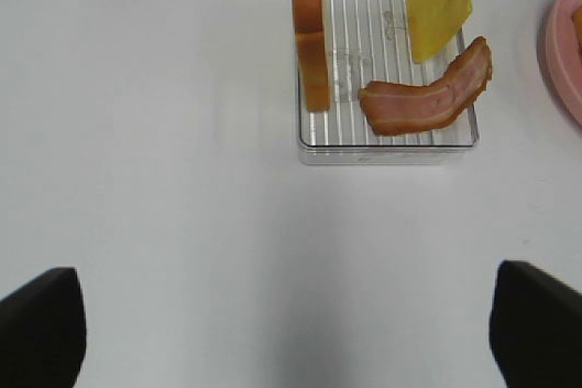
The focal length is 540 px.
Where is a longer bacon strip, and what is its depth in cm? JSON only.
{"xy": [395, 107], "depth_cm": 45.0}
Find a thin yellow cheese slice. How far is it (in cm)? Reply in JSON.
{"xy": [439, 1], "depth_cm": 45.6}
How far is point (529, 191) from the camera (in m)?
0.44
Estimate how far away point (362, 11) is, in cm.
48.9
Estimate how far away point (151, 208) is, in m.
0.41
